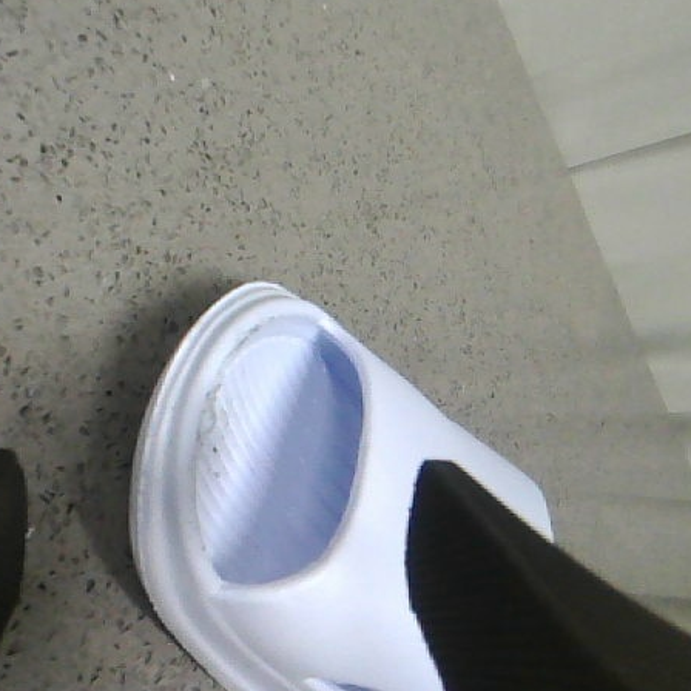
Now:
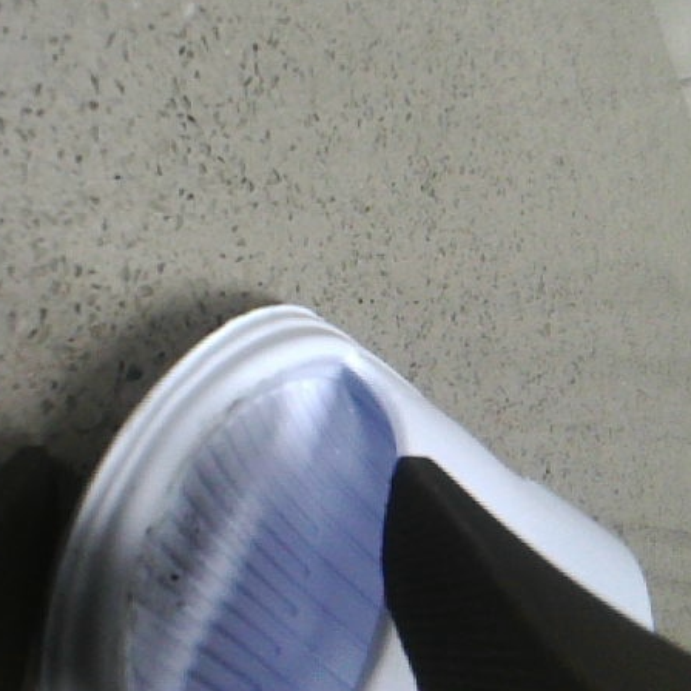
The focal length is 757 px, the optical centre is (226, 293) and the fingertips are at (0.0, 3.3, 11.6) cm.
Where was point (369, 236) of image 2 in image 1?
[330, 256]
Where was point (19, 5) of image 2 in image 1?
[103, 71]
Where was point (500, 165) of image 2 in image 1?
[425, 217]
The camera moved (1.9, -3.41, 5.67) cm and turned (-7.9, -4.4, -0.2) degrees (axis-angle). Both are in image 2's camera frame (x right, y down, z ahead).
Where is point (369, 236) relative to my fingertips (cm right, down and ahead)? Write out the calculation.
Same point in image 1: (330, 256)
Lens distortion: small
With the camera's turn undone = (330, 256) rotated by (7.9, 4.4, 0.2) degrees = (393, 149)
Disparity in y = 149 − 236 = -87 px
Pixels from centre = 149 − 293 = -144 px
Depth = (focal length × move down − pixels from centre × move ahead) / disparity = (757 × (-3.41) − (-144) × 5.67) / (-87) = (-2581.37 − (-816.48)) / (-87) = -1764.89 / (-87) = 20.3 cm
Right of the camera = (x − centre x) × depth / focal length = (369 − 226) × 20.3 / 757 = 3.8 cm
Down from the camera = (y − centre y) × depth / focal length = (236 − 293) × 20.3 / 757 = -1.5 cm
Offset = (right, down, depth) − fingertips = (3.8, -1.5, 20.3) − (0.0, 3.3, 11.6) = (3.8, -4.8, 8.7) cm
Would closing now pinch that exact spot? no
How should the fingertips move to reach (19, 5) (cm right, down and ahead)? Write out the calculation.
Same point in image 1: (103, 71)
Lens distortion: small
With the camera's turn undone = (103, 71) rotated by (7.9, 4.4, 0.2) degrees = (158, -45)
Disparity in x = 158 − 19 = 139 px
Pixels from centre = 158 − 226 = -68 px
Depth = (focal length × move right − pixels from centre × move ahead) / disparity = (757 × 1.9 − (-68) × 5.67) / 139 = (1438.3 − (-385.56)) / 139 = 1823.86 / 139 = 13.1 cm
Right of the camera = (x − centre x) × depth / focal length = (19 − 226) × 13.1 / 757 = -3.6 cm
Down from the camera = (y − centre y) × depth / focal length = (5 − 293) × 13.1 / 757 = -5.0 cm
Offset = (right, down, depth) − fingertips = (-3.6, -5.0, 13.1) − (0.0, 3.3, 11.6) = (-3.6, -8.3, 1.5) cm
Would closing now pinch that exact spot? no
